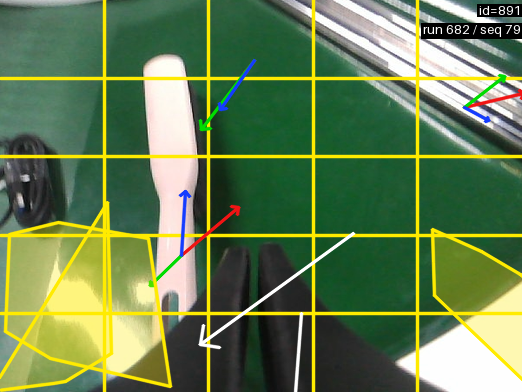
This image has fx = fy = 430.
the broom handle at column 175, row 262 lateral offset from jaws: Left 0.044 meters.
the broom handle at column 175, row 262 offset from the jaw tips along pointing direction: 0.123 meters.
